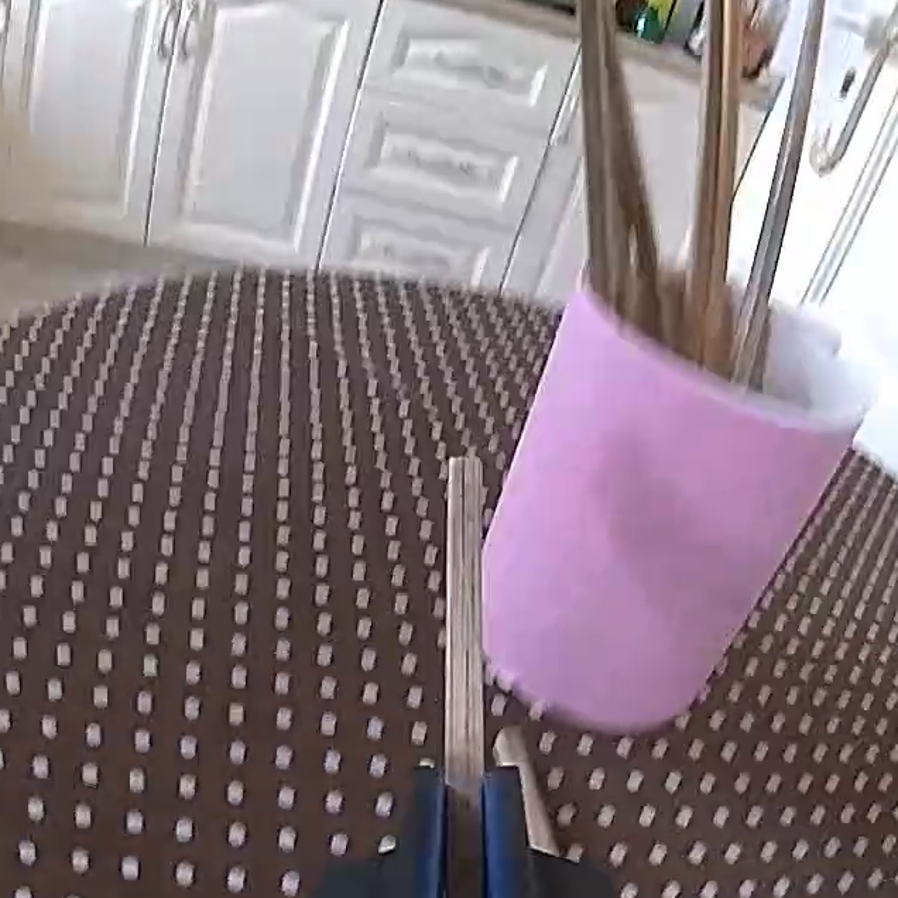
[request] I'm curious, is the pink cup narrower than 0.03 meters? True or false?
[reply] False
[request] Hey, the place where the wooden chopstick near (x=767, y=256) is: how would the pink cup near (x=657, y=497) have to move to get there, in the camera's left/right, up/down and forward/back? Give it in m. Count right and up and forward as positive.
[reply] +0.05, +0.08, +0.04
